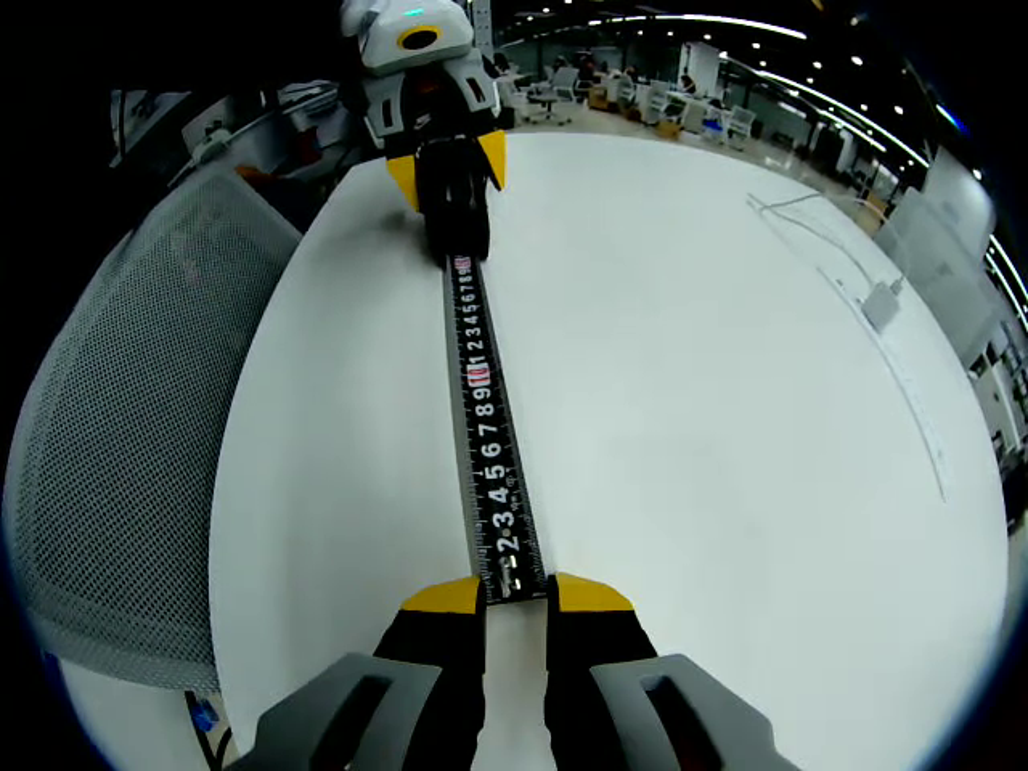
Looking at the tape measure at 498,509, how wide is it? roughly 1.0 inches
